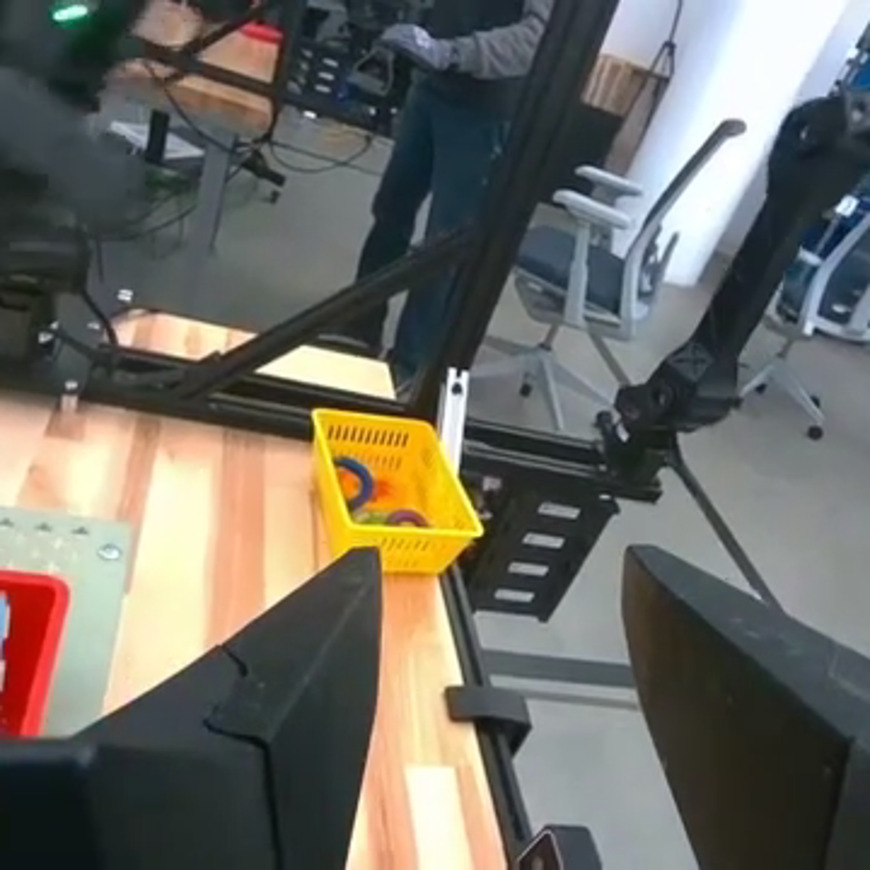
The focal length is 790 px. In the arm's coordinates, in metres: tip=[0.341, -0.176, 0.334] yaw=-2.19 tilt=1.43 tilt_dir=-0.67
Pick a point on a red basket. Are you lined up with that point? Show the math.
Red basket: at (35, 593)
Spot straight below the gripper: below the picture
Gap right in the picture ≈ -0.105 m
Gap up in the picture ≈ 0.120 m
Picture right, in the arm's axes = (cos(yaw), sin(yaw)) = (cos(-2.19), sin(-2.19)) = (-0.580, -0.814)
Picture up, in the arm's axes = (-sin(yaw), cos(yaw)) = (0.814, -0.580)
Move = gap right * picture right + gap up * picture up = -0.105 * (-0.580, -0.814) + 0.120 * (0.814, -0.580) = (0.159, 0.016) m
New position = tip + move = (0.341, -0.176) + (0.159, 0.016) = (0.500, -0.160) m
Length of the move = sqrt(0.159^2 + 0.016^2) = 0.160 m
Lined up (within 0.02 m)? 0.160 >= 0.02, so no
